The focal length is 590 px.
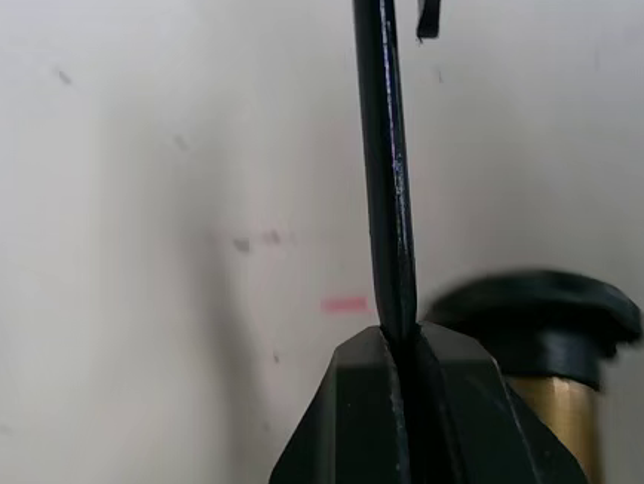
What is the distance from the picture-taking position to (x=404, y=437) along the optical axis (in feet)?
0.21

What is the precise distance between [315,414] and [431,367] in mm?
16

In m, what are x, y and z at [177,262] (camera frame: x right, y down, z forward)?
(-0.040, 0.006, 0.165)

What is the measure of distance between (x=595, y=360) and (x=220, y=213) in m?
0.11

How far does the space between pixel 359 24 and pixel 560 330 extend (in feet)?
0.25

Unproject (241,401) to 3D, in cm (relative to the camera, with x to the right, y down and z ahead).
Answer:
(-2.0, 4.0, 14.4)

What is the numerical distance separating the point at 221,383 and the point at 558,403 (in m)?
0.08

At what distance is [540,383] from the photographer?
119mm

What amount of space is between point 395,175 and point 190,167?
0.11m

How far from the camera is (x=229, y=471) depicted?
136 mm

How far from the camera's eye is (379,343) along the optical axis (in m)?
0.08

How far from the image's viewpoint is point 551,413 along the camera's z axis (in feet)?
0.38

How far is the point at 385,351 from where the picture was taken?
8.1 cm

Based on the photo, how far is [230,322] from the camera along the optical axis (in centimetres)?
15.5

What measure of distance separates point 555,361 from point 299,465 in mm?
76

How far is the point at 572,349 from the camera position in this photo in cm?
12.1

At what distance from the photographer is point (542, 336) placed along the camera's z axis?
122 mm

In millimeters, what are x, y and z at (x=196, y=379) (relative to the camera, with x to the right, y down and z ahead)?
(-32, 35, 148)
